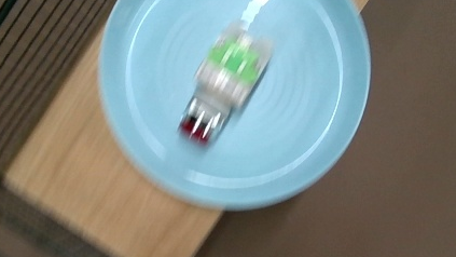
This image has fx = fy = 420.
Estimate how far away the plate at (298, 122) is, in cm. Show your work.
Physical size ≈ 18.4 cm
Edges: (99, 71), (369, 71)
Apparent size = 369 − 99 = 270 px
Depth = focal length × physical size ÷ apparent size = 420 × 18.4 ÷ 270 = 28.6 cm
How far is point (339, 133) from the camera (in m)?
0.294
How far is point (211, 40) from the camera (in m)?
0.304
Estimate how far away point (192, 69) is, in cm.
30.4
